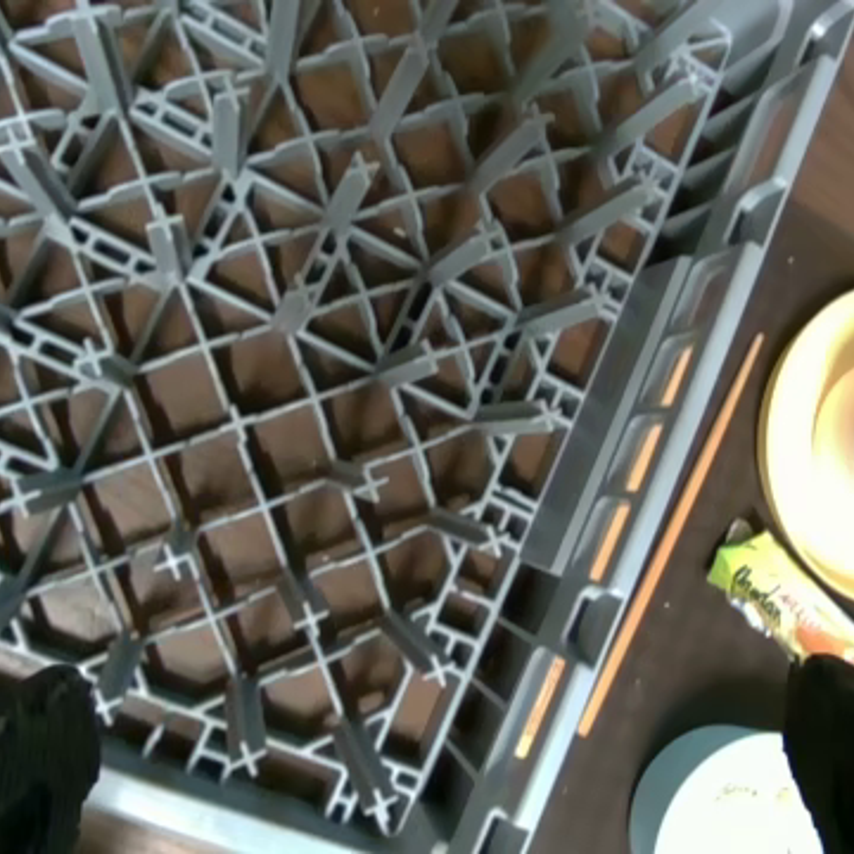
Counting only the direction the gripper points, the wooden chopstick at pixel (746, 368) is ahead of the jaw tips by 33 centimeters.
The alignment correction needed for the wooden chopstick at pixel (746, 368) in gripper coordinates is 18 centimeters to the right and 9 centimeters down.
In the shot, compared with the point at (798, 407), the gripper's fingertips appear lower.
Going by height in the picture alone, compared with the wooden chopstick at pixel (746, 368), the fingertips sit lower.
